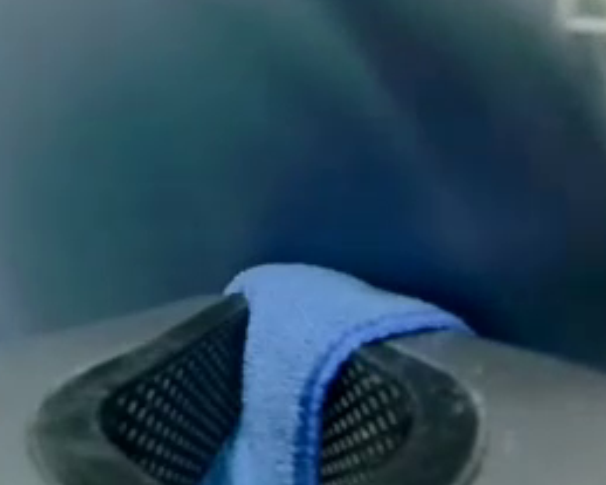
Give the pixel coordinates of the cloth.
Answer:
(256, 418)

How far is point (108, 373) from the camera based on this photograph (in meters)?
0.07

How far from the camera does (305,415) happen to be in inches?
3.68

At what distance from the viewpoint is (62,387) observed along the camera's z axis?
0.06 metres

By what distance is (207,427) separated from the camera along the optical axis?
10.2cm

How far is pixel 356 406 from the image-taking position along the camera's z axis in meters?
0.09

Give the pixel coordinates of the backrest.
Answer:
(223, 36)

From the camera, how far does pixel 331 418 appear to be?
98 mm
